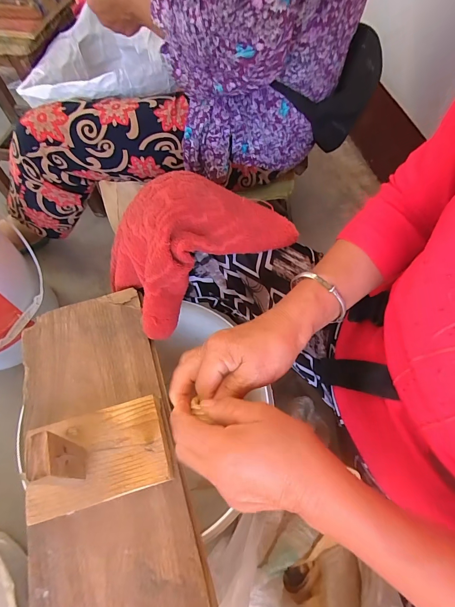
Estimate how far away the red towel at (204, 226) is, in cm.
41.6
